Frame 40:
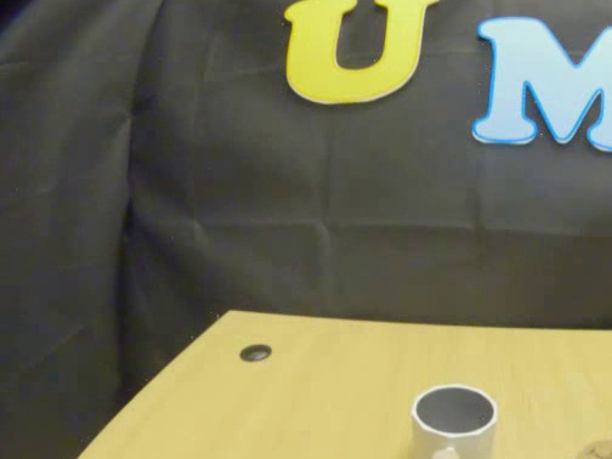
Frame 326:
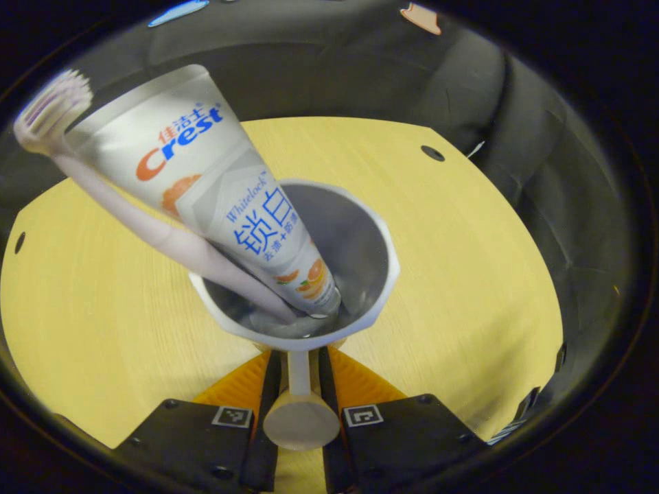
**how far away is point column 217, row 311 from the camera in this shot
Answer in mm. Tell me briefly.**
64 mm, roughly.

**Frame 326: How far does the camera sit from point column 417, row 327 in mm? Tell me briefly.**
I'd estimate 174 mm.

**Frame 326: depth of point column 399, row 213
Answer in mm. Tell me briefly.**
Maybe 243 mm.

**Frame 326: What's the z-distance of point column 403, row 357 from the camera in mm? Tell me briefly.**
Depth: 156 mm.

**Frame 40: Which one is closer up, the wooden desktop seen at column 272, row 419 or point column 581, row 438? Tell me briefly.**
I'd say point column 581, row 438.

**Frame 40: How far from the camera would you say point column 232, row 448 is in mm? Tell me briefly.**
Somewhere near 441 mm.

